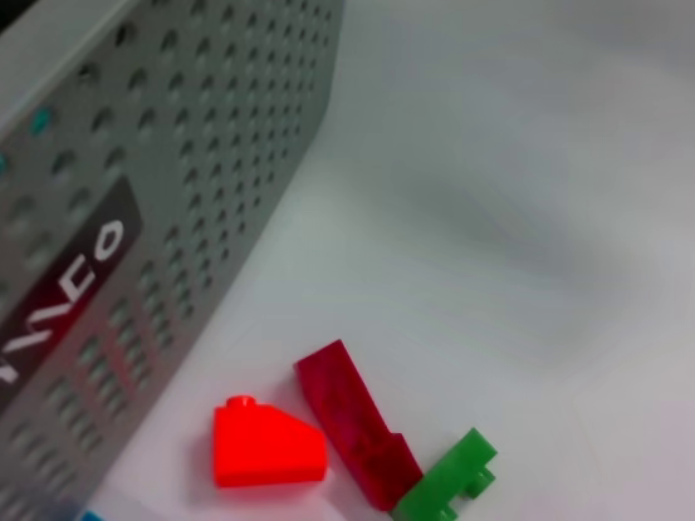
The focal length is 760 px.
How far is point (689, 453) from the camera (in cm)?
22.8
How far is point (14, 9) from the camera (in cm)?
26.3
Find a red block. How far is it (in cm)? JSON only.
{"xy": [267, 446], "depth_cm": 21.4}
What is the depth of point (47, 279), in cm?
12.9
